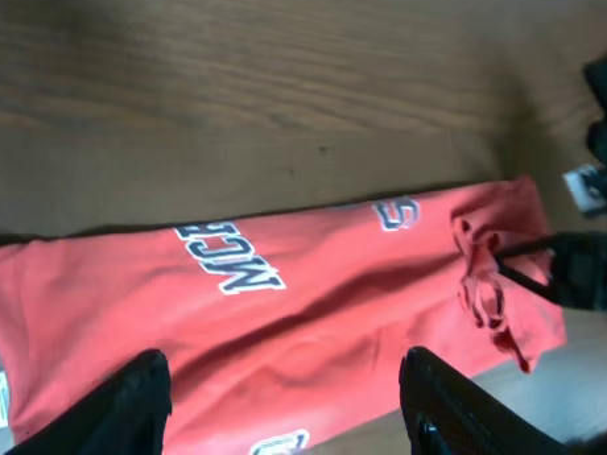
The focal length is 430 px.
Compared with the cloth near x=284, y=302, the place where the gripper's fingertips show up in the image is lower.
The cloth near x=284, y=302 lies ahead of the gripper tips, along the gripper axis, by 19.4cm.
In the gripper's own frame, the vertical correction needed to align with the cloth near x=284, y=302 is 12.9cm down.
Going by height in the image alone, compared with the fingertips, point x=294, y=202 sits higher.
